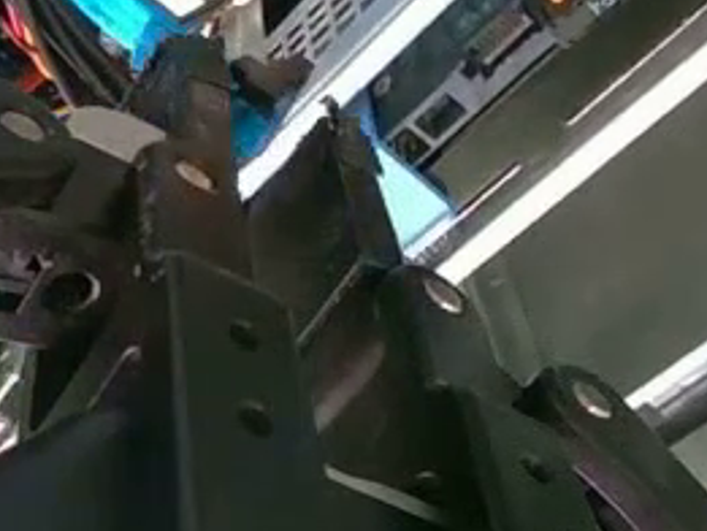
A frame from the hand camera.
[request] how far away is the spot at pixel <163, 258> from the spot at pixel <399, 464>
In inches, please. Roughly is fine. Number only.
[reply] 1
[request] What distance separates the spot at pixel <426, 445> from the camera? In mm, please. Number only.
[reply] 102
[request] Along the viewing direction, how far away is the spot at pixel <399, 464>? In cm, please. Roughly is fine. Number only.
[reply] 10
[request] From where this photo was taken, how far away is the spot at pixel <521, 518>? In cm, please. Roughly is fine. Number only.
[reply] 9
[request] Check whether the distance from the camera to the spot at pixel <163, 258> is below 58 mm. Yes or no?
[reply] no
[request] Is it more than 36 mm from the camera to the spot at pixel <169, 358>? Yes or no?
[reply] yes
